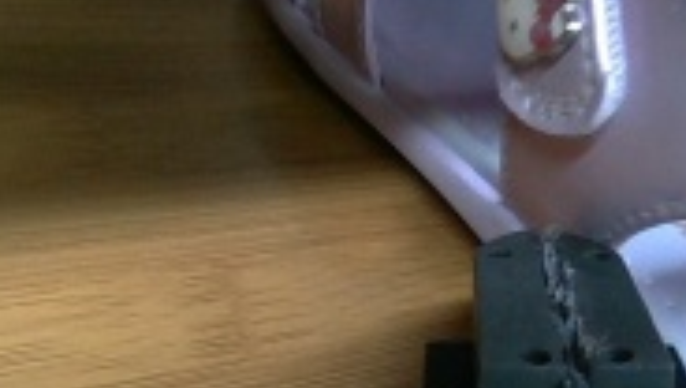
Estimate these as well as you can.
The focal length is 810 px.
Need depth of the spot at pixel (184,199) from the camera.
0.134 m.
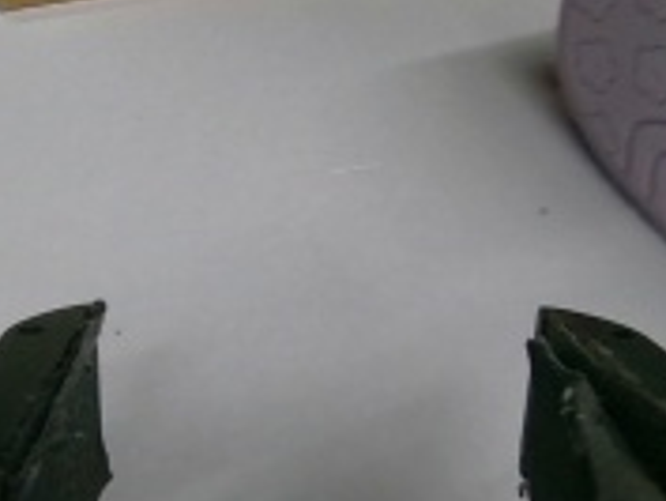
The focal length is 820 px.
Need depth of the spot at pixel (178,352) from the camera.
0.137 m.
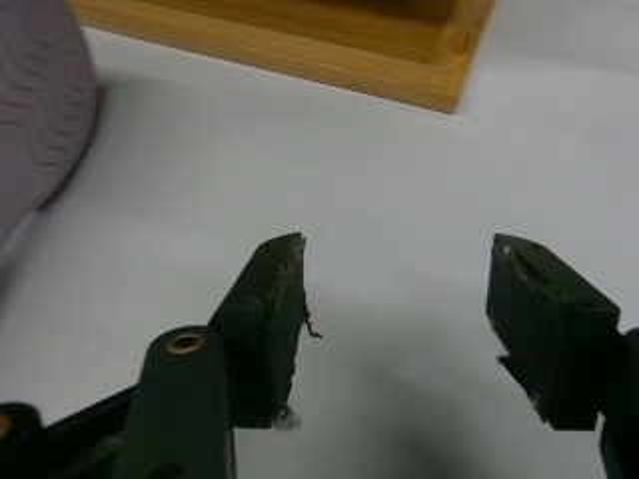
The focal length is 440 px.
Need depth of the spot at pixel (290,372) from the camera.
0.086 m.
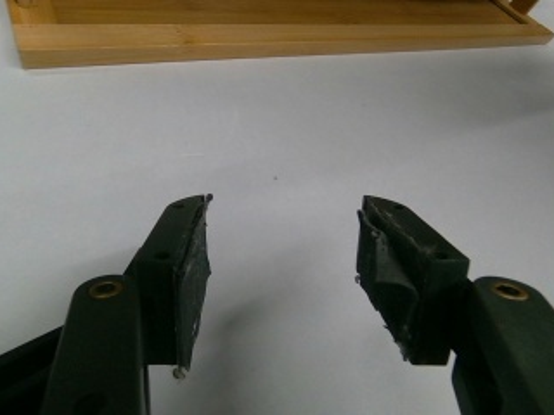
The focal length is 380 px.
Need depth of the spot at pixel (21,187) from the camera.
0.131 m.
